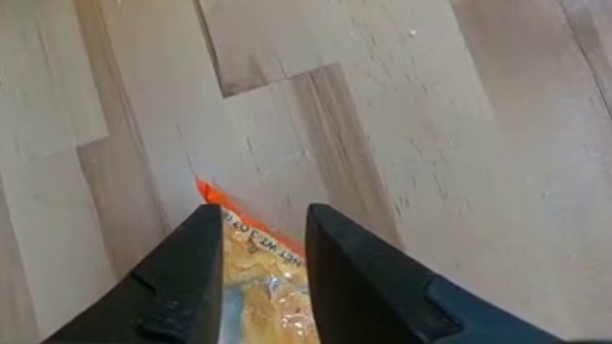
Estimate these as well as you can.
[request] Which is nearer in depth, the point at x=181, y=21 or the orange packet at x=270, y=322?
[reply] the orange packet at x=270, y=322
[request] What's the distance between the orange packet at x=270, y=322 and the point at x=285, y=309 in inches?
[reply] roughly 0.2 inches
[request] I'd like the distance from the camera to the point at x=12, y=295. [inches]
[reply] roughly 7.4 inches
[request] Depth reading at the point at x=285, y=309 in inches?
[reply] roughly 6.3 inches
[request] I'm checking: the point at x=478, y=77 further than 3.4 inches from the camera? (yes/no)
[reply] yes
[request] What is the distance between the point at x=594, y=58 and the point at x=12, y=295, measured point to point in inches?
[reply] roughly 8.6 inches
[request] Compute the depth of the point at x=551, y=303 in camera coordinates. [inches]
[reply] roughly 7.7 inches
[request] How much distance separates the camera from the point at x=253, y=45 in inches?
[reply] roughly 7.8 inches
